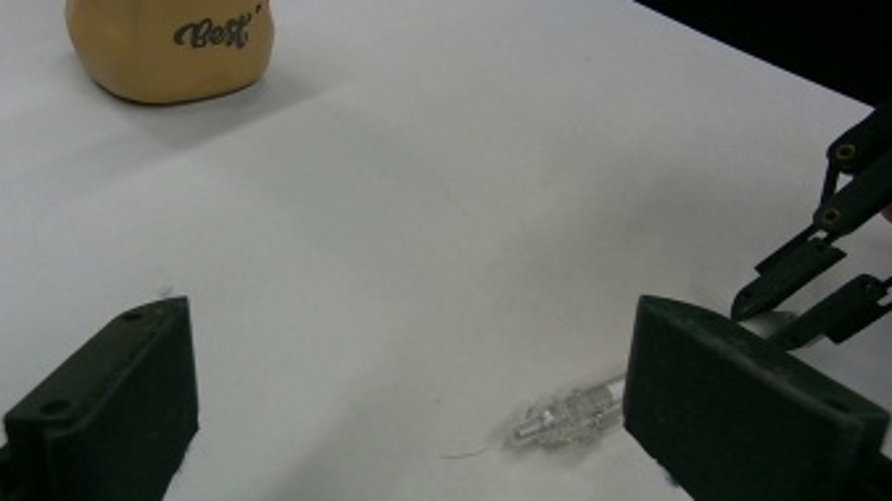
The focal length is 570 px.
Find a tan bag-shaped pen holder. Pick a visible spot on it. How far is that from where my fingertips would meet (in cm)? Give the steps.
Where the fingertips would meet: pixel (418, 320), depth ≈ 11.2 cm
Tan bag-shaped pen holder: pixel (170, 30), depth ≈ 21.2 cm
Ahead = object depth − fingertip depth = 21.2 − 11.2 = 10.0 cm
Right of the fingertips ≈ -8.3 cm
Down from the fingertips ≈ -10.2 cm
Straight-line distance = √(ahead² + right² + down²) = √(10.0² + (-8.3)² + (-10.2)²) = 16.5 cm
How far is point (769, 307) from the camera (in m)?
0.21
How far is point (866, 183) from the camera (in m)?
0.19
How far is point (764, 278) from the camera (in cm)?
21.2
